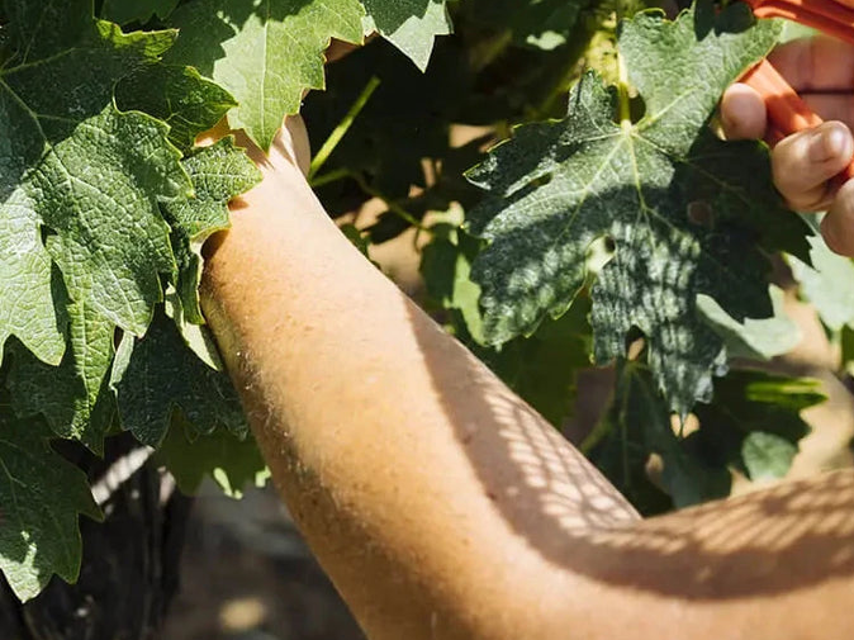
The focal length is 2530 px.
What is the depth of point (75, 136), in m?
0.817
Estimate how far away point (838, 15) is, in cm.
95.3
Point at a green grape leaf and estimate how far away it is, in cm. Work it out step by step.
Pixel: (636, 205)
Edge pixels: (596, 358), (711, 8)
Size in the image = sqrt((711 - 596)**2 + (358 - 8)**2) = 368 px
Actual size ~ 13.2 cm
Distance = focal length * actual size / size in the image = 2530 * 13.2 / 368 = 90.8 cm
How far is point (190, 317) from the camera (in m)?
0.835
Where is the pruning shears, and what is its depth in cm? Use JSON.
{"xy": [819, 12], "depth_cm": 95.2}
